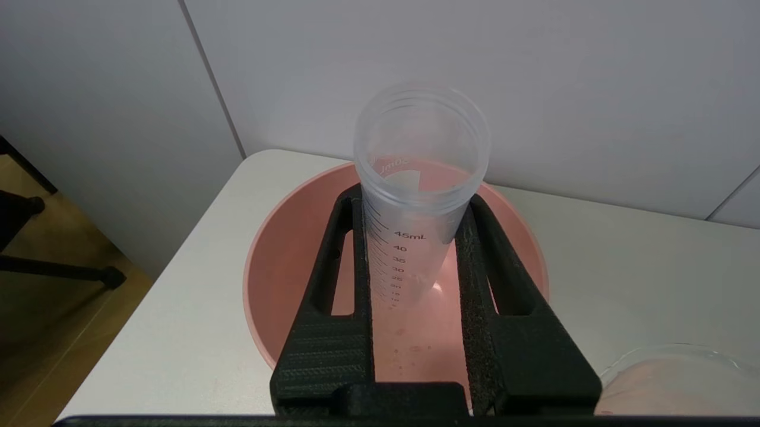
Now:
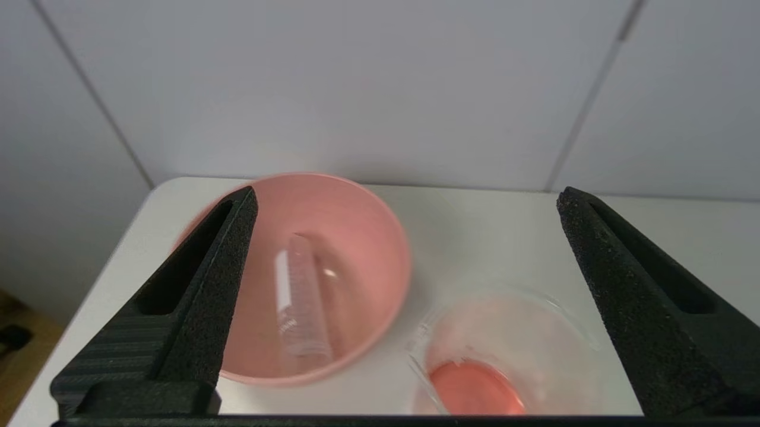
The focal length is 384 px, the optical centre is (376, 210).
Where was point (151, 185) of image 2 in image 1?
[243, 154]
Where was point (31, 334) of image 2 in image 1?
[124, 278]
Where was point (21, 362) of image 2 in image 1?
[114, 301]
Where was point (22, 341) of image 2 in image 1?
[118, 283]
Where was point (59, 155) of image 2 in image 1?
[164, 112]
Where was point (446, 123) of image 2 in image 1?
[600, 119]
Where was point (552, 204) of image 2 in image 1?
[722, 240]
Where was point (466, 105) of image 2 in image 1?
[635, 98]
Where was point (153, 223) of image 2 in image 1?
[242, 194]
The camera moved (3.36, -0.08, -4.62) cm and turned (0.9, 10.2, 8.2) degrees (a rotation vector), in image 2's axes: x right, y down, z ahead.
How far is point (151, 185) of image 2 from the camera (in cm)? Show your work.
In image 1: (243, 154)
Lens distortion: small
With the camera's turn undone = (243, 154) rotated by (-0.9, -10.2, -8.2) degrees = (154, 182)
Shift in x = 154 − 151 = 3 px, too small to triangulate
Depth by eye ≈ 39.7 cm
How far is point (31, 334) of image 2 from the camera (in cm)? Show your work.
In image 1: (124, 278)
Lens distortion: small
With the camera's turn undone = (124, 278) rotated by (-0.9, -10.2, -8.2) degrees = (26, 341)
Shift in y = 341 − 334 = 7 px, too small to triangulate
Depth by eye ≈ 103.6 cm
